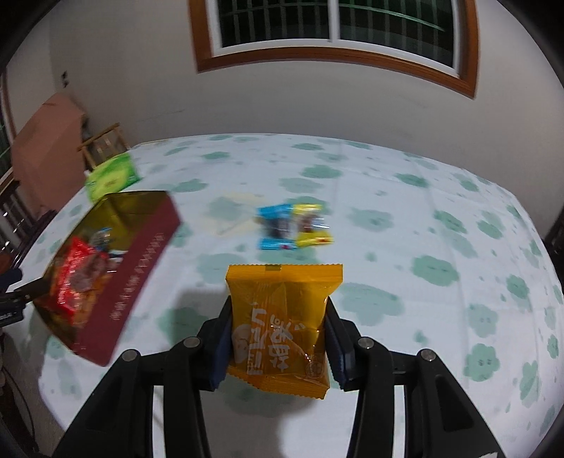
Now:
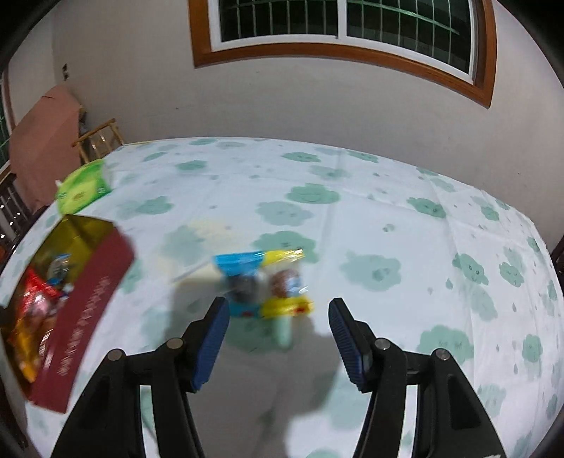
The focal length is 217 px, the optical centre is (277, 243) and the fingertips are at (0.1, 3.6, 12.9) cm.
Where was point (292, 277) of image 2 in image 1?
[316, 218]
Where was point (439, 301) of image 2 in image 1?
[424, 240]
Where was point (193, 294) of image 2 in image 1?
[239, 240]
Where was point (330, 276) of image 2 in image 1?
[340, 221]
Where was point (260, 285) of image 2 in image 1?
[293, 225]
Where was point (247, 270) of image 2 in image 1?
[282, 215]
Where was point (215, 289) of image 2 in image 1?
[257, 234]
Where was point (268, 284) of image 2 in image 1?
[299, 224]
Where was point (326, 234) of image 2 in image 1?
[335, 197]
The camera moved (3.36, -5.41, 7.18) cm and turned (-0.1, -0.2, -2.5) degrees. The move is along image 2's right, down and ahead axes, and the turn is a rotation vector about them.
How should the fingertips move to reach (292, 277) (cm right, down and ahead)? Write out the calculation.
Match in image 1: (316, 218)
Lens distortion: small
Corrected for the turn = (316, 218) rotated by (0.1, 0.2, 2.5) degrees = (318, 219)
Shift in y = 219 - 277 = -58 px
Pixels from centre = 219 - 243 = -24 px
Depth = (focal length * move down - pixels from centre * move ahead) / shift = (217 * (-5.41) - (-24) * 7.18) / (-58) = (-1173.97 - (-172.32)) / (-58) = -1001.65 / (-58) = 17.3 cm
Right of the camera = (x - centre x) * depth / focal length = (292 - 277) * 17.3 / 217 = 1.2 cm
Down from the camera = (y - centre y) * depth / focal length = (277 - 243) * 17.3 / 217 = 2.7 cm
Offset = (right, down, depth) - fingertips = (1.2, 2.7, 17.3) - (0.1, 3.6, 12.9) = (1.1, -0.9, 4.4) cm
Between the fingers? no
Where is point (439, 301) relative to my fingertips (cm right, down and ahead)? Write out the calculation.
Match in image 1: (424, 240)
Lens distortion: too large to triangulate
Depth ~ 16.7 cm
Right of the camera ~ 16.2 cm
Down from the camera ~ 5.8 cm
Offset = (right, down, depth) - fingertips = (16.2, 5.8, 16.7) - (0.1, 3.6, 12.9) = (16.1, 2.2, 3.8) cm
Between the fingers? no
